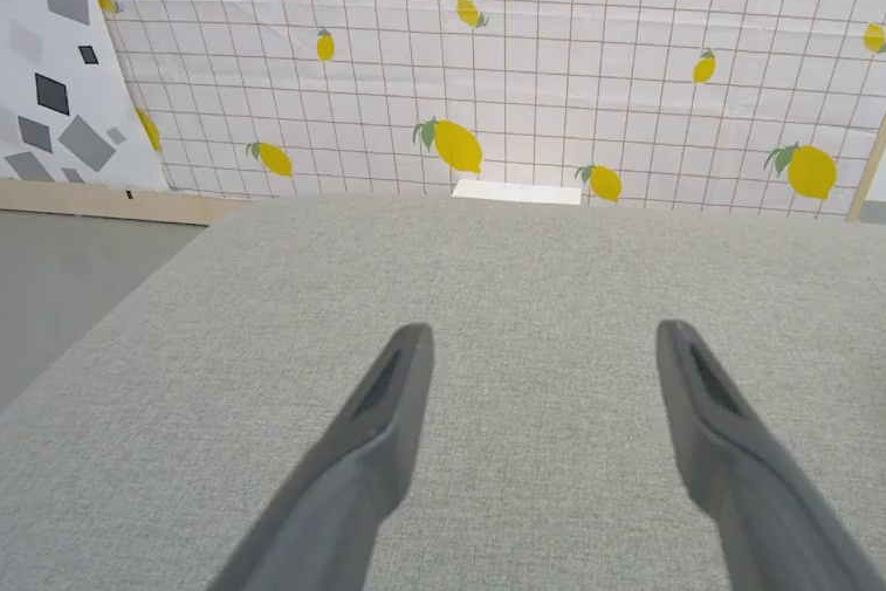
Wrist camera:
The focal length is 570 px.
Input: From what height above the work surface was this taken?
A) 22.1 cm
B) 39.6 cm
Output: A
